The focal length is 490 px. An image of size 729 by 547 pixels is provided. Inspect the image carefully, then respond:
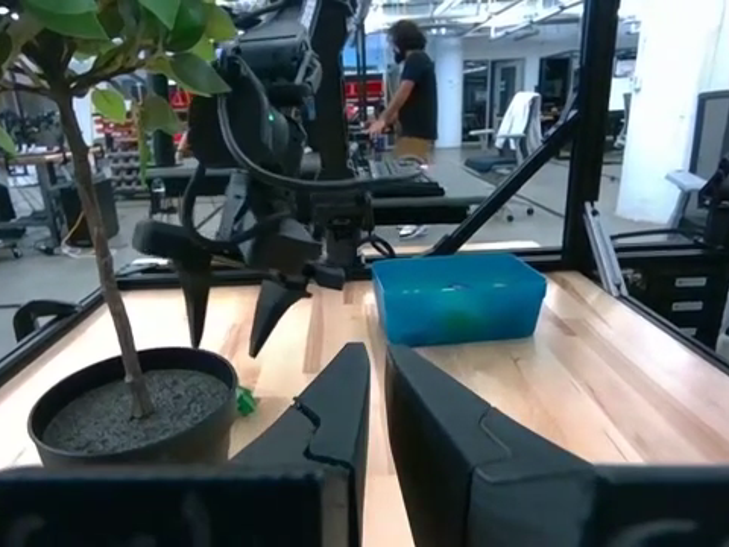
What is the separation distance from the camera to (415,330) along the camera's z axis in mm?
671

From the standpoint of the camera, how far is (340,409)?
0.072m

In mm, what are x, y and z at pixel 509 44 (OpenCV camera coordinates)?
(1265, -2008, 4412)

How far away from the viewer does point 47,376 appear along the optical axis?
600 mm

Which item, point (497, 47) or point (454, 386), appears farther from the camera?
point (497, 47)

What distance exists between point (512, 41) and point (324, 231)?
4.304 m

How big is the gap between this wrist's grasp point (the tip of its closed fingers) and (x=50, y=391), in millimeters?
345

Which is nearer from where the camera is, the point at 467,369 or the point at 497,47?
the point at 467,369

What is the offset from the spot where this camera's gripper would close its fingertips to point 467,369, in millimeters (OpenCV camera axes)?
(121, 98, 499)

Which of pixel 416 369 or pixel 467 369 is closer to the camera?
pixel 416 369

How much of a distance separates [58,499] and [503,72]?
4942 mm

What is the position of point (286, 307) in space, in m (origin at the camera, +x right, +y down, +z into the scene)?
(-0.072, 0.031, 0.442)

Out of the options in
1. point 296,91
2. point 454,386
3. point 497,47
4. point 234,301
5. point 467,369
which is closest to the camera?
point 454,386

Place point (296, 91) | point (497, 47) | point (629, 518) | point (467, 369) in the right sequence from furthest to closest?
1. point (497, 47)
2. point (467, 369)
3. point (296, 91)
4. point (629, 518)

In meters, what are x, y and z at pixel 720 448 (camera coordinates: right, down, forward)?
(0.324, 0.160, 0.466)

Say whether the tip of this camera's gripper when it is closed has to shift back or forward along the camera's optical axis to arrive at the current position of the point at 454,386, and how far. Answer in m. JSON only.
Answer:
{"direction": "back", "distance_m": 0.027}

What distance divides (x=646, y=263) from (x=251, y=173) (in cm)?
87.2

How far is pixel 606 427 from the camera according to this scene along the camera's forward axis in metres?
0.502

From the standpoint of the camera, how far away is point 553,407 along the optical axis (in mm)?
536

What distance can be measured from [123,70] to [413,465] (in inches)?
11.92

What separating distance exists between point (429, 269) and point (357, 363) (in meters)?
0.725

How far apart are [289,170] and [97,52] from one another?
0.546 ft

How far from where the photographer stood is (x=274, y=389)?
56.5 cm

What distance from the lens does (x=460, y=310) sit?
0.666 meters

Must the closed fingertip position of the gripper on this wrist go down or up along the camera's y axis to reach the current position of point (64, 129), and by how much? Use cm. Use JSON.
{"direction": "up", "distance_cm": 11.1}

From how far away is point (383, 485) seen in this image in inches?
16.93

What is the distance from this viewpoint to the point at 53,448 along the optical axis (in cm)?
29.9
